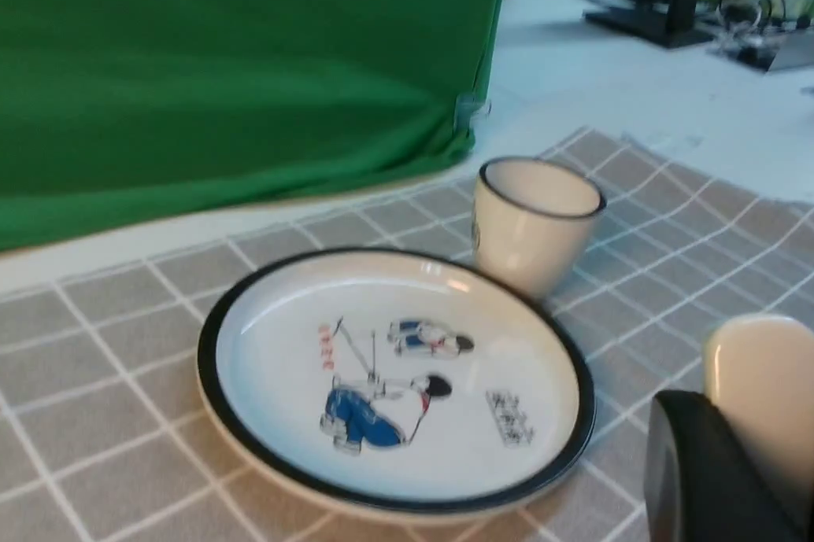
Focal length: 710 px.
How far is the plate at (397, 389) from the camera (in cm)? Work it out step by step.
True size: about 17.7 cm
Edges: (198, 358), (593, 414)
Apparent size = sqrt((593 - 198)^2 + (414 - 358)^2) = 399 px
Depth = focal length * true size / apparent size = 710 * 17.7 / 399 = 31.5 cm
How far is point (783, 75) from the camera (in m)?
1.142
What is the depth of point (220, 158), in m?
0.419
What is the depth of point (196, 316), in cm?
35.2
